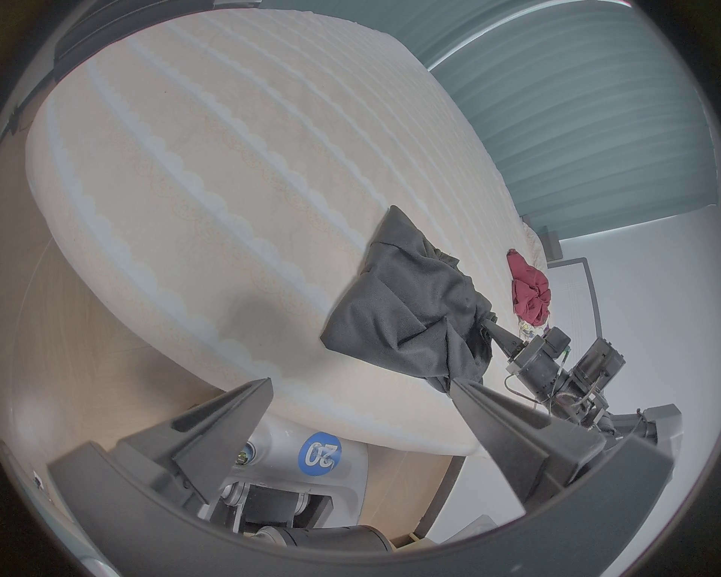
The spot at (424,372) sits 20.8 cm from the camera.
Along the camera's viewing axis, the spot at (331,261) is 18.3 cm out.
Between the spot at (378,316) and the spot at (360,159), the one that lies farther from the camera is the spot at (360,159).
